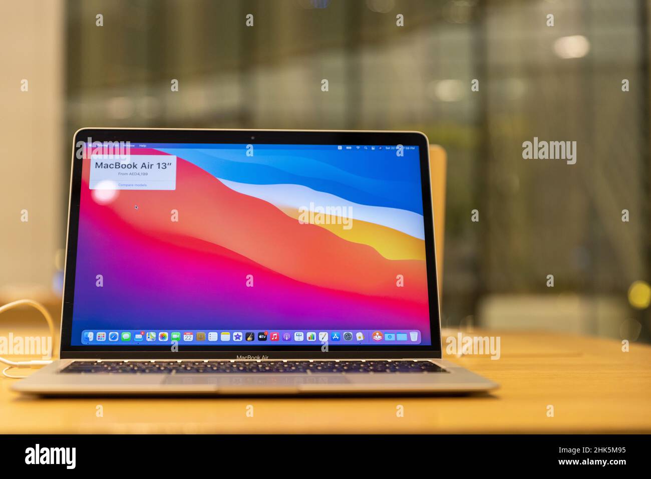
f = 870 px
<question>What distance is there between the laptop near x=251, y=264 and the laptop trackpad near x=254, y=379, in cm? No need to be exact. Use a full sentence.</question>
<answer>Taking depth into account, the laptop near x=251, y=264 and the laptop trackpad near x=254, y=379 are 12 cm apart.</answer>
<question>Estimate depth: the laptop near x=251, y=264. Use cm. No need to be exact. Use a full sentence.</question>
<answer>The distance from the camera to the laptop near x=251, y=264 is 70 cm.</answer>
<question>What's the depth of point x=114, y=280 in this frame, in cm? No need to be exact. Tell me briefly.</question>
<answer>The z-distance from the camera to point x=114, y=280 is 69 cm.</answer>
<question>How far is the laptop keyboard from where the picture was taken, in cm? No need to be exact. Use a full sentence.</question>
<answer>Relative to the camera, the laptop keyboard sits at a depth of 64 cm.</answer>
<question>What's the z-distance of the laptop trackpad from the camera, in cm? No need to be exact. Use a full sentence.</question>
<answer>Seen from the camera, the laptop trackpad lies at a depth of 61 cm.</answer>
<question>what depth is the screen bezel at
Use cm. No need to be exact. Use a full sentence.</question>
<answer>The picture puts the screen bezel at a depth of 68 cm.</answer>
